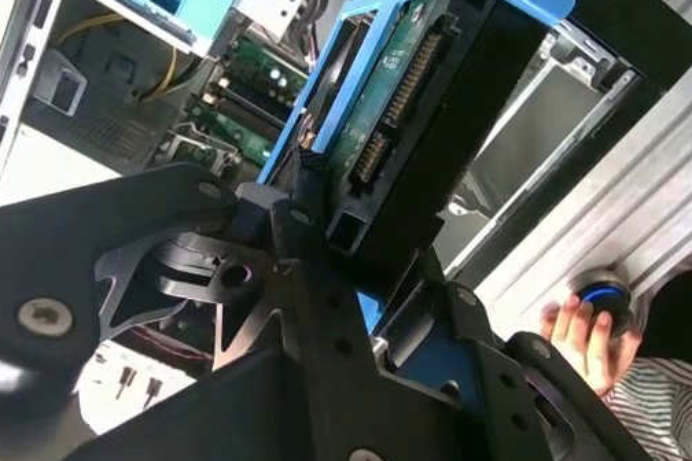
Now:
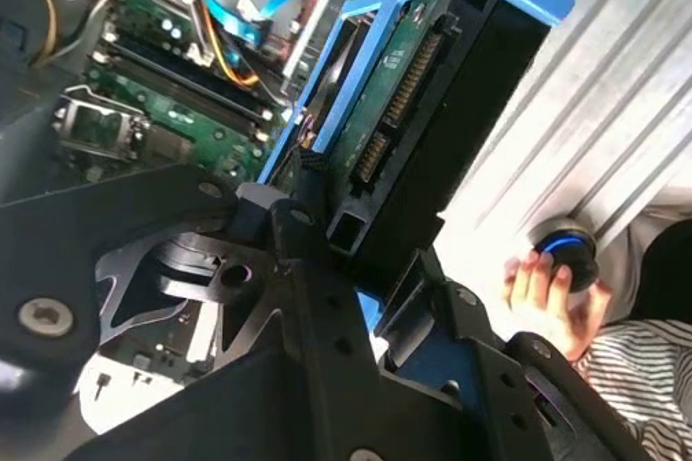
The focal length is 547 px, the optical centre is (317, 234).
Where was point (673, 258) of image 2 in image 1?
[679, 303]
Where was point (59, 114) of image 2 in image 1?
[163, 147]
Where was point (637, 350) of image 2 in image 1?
[639, 386]
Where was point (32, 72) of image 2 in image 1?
[140, 105]
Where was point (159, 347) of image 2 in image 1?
hidden
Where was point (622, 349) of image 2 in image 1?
[624, 383]
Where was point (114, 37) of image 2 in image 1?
[226, 83]
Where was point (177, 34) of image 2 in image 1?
[283, 84]
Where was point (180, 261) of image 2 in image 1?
moved
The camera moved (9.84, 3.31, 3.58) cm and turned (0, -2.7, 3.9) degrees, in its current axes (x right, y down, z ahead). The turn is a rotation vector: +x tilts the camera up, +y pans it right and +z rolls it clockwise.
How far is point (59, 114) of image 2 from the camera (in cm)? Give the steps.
Same point in image 1: (163, 147)
Lens distortion: small
Without the rotation = (163, 147) rotated by (0, 2.7, -3.9) degrees = (185, 158)
Parallax in x = 185 - 59 = 126 px
Pixels from centre = 185 - 317 = -132 px
Depth = (focal length × move right - pixels from centre × move ahead) / parallax = (547 × 9.84 - (-132) × 3.58) / 126 = (5382.48 - (-472.56)) / 126 = 5855.04 / 126 = 46.5 cm
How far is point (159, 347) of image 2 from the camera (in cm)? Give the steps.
Same point in image 1: hidden, so can't triangulate
Depth ≈ 48.5 cm
